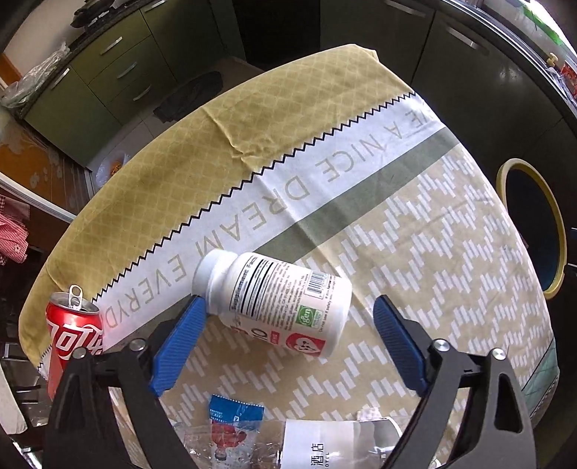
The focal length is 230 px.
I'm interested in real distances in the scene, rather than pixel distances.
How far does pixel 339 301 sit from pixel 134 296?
0.525ft

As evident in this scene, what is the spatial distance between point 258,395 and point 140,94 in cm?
159.1

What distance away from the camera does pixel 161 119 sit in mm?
1148

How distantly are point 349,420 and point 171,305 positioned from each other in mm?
155

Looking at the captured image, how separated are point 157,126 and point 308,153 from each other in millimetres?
1409

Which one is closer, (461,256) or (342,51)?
(461,256)

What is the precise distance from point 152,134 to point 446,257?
1.50m

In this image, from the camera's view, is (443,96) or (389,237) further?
(443,96)

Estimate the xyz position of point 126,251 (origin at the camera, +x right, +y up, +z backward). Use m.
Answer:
(-0.141, -0.014, -0.162)

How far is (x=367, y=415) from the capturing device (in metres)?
0.12

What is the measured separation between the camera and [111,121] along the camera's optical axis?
977 millimetres

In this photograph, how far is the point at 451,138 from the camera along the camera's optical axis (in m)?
0.17

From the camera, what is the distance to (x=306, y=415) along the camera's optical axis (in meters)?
0.12

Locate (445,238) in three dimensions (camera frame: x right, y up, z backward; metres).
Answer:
(0.121, -0.003, -0.148)

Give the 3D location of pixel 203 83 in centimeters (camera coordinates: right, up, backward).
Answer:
(-56.8, 100.8, -120.8)

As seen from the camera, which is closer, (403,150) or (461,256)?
(461,256)

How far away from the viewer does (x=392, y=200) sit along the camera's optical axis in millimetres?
159

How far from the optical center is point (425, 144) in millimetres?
170

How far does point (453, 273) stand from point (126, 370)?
0.20 metres

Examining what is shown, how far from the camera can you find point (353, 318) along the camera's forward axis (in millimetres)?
139

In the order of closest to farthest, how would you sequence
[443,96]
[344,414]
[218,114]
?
[344,414]
[218,114]
[443,96]

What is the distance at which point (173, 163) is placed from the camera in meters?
0.16

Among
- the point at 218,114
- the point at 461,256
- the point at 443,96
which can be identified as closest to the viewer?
the point at 461,256
